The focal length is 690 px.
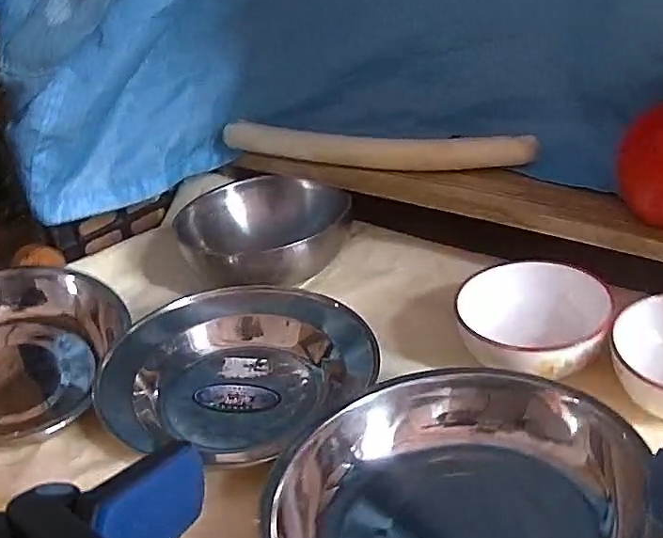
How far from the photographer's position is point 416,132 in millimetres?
494

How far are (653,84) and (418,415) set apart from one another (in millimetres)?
228

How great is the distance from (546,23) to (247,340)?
26.7 centimetres

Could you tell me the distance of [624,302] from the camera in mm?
393

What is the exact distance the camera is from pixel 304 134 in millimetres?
499

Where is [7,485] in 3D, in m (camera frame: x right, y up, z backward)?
(-0.174, -0.111, -0.330)

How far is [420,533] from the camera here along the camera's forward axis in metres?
0.282

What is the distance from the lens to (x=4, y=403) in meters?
0.390

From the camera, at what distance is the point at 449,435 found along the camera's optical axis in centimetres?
32.3

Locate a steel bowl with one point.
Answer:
(263, 229)

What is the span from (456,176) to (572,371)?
0.162 meters

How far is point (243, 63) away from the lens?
518 millimetres

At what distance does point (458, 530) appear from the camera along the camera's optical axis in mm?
280

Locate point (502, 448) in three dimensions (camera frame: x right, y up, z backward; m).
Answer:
(0.078, -0.083, -0.312)

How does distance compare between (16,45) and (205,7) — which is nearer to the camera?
(16,45)

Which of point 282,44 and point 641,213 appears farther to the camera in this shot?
point 282,44

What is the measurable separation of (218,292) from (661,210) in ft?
0.871

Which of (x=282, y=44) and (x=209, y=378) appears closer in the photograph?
(x=209, y=378)
